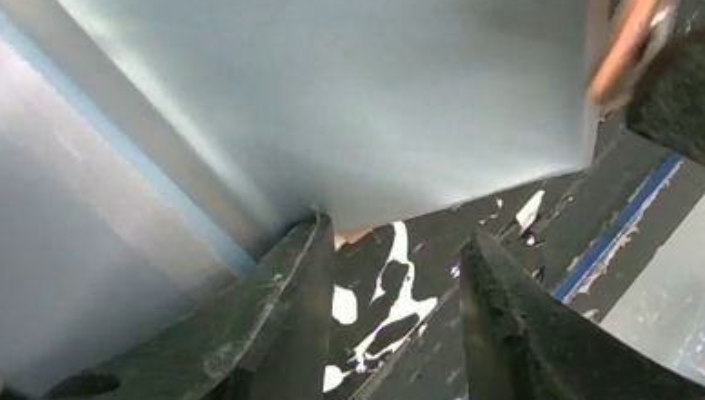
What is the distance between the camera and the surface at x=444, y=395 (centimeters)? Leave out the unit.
24.9
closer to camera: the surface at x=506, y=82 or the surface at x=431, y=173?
surface at x=506, y=82
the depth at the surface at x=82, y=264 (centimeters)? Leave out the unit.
11.3
